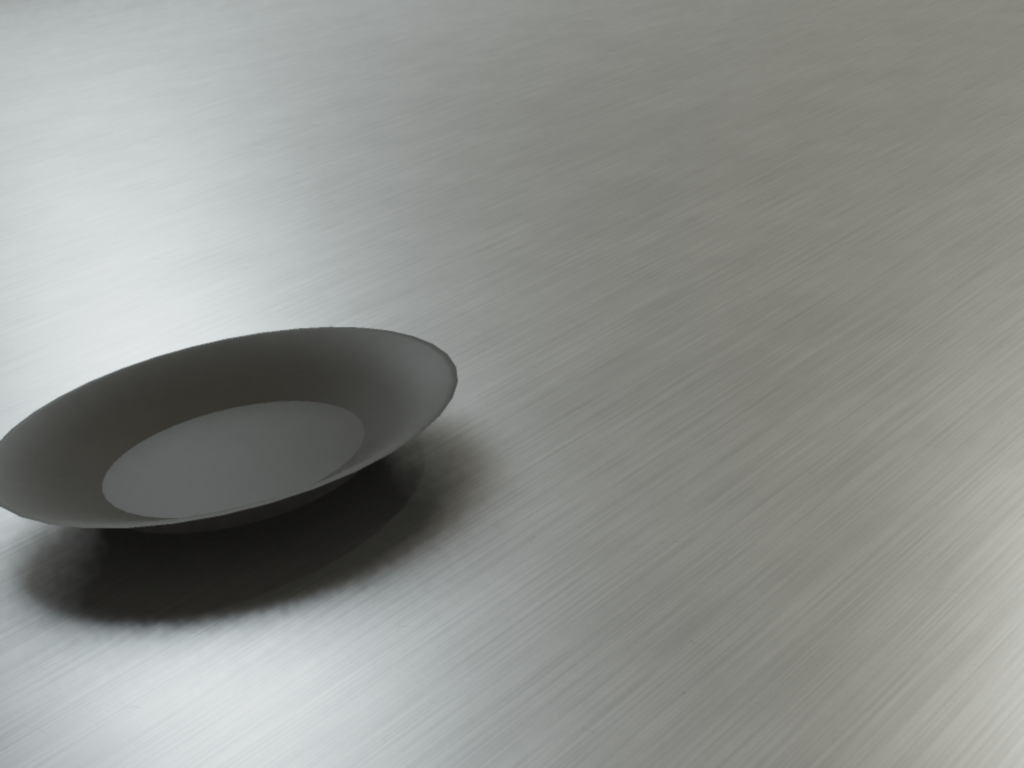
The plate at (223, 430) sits 53 centimeters from the camera.
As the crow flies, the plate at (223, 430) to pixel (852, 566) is 24 centimeters.
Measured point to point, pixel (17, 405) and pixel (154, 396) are 8 centimeters apart.
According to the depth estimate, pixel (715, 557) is 40 centimeters from the camera.
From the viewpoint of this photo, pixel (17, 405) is 60 centimeters away.
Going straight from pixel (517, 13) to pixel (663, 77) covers 43 centimeters.
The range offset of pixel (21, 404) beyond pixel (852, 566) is 21 centimeters.
